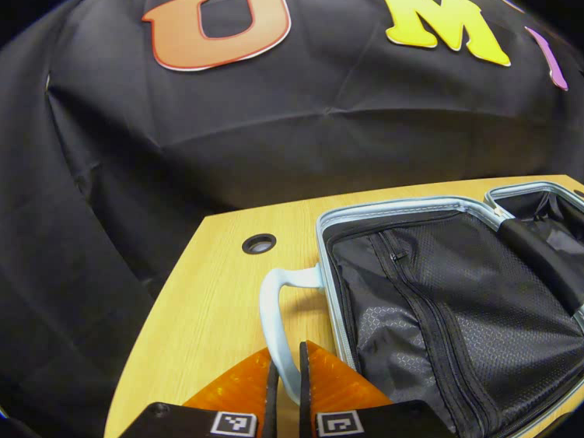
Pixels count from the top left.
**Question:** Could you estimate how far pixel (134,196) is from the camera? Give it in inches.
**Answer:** 16.4 inches

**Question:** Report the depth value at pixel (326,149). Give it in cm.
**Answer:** 41.1 centimetres

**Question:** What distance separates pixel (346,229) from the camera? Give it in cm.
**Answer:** 26.9 centimetres

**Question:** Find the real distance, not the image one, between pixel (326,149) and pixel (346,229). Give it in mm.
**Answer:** 207 millimetres

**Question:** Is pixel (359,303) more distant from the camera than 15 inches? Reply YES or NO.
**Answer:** NO

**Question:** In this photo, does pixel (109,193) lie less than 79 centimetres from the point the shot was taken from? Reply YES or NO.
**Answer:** YES

